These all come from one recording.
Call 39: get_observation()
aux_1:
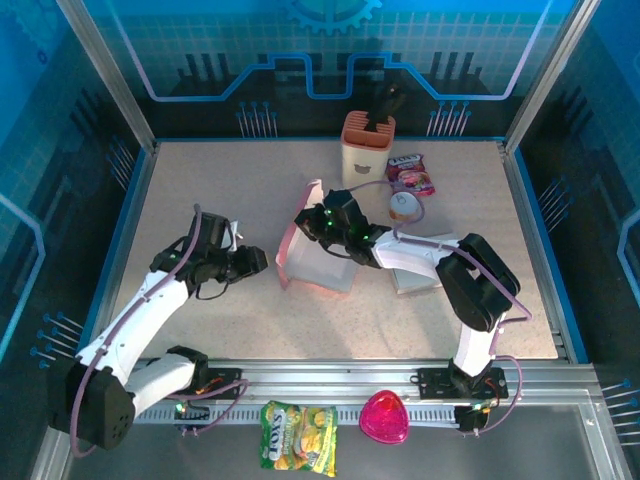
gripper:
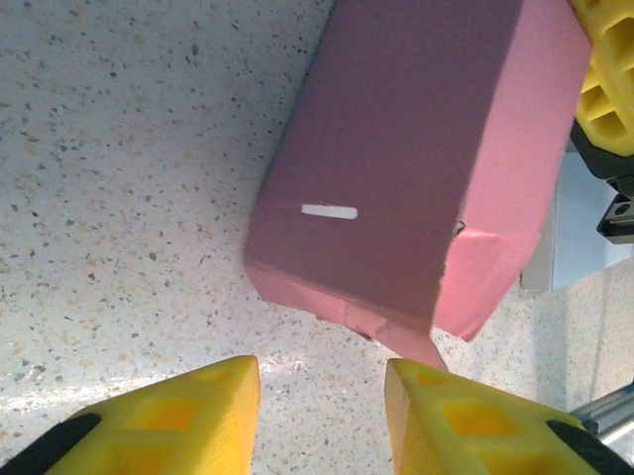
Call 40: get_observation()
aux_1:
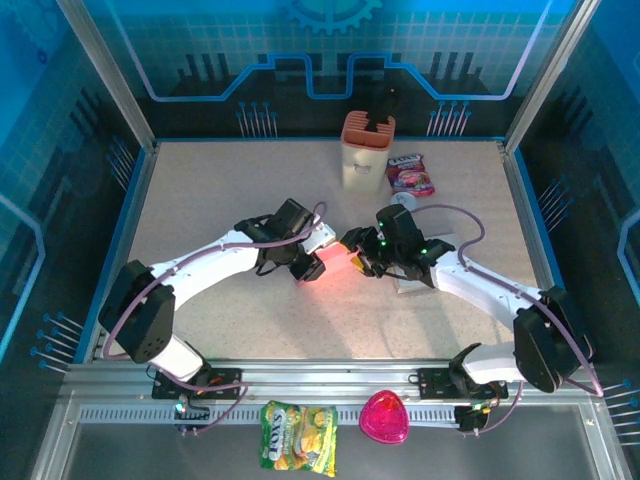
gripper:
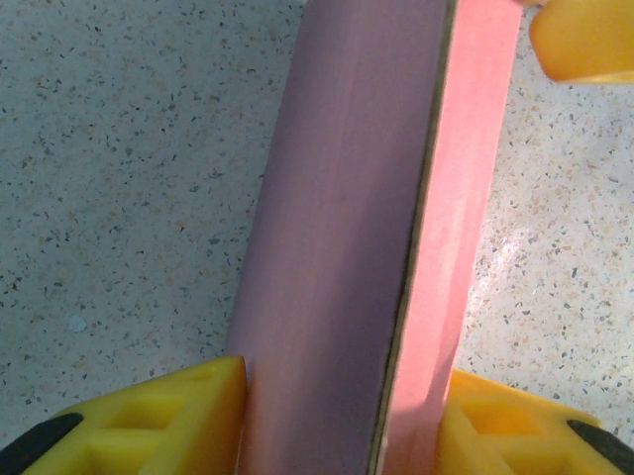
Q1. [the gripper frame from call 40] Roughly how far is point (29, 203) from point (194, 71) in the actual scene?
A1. Around 0.098 m

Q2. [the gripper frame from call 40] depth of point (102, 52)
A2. Around 0.181 m

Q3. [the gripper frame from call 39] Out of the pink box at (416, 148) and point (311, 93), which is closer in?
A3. The pink box at (416, 148)

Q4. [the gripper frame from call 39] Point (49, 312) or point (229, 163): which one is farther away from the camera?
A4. Point (229, 163)

